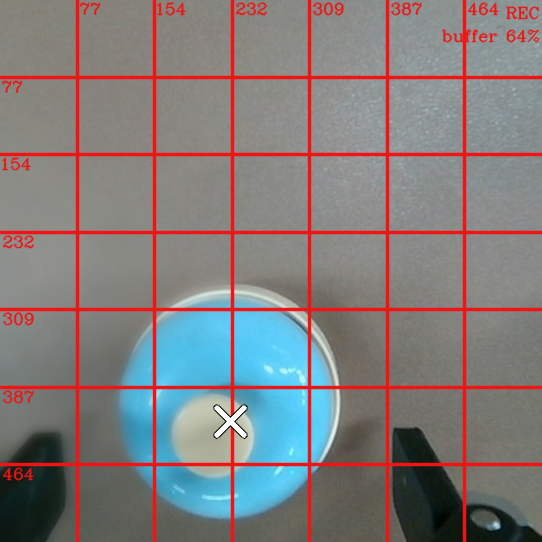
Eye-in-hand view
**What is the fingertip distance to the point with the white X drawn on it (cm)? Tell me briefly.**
Something like 3.1 cm.

